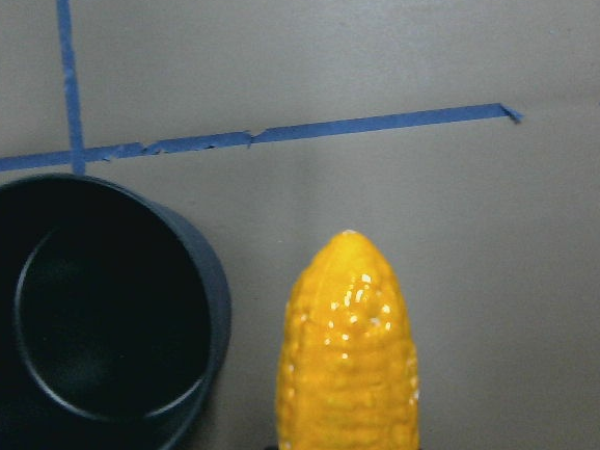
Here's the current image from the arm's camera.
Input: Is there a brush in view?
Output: No.
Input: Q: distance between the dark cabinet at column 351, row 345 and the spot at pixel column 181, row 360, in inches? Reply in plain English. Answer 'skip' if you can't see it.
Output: skip
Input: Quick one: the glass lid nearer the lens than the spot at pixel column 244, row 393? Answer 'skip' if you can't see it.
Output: skip
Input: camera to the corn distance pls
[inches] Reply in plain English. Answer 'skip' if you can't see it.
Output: From the lens, the corn is about 6.6 inches away.
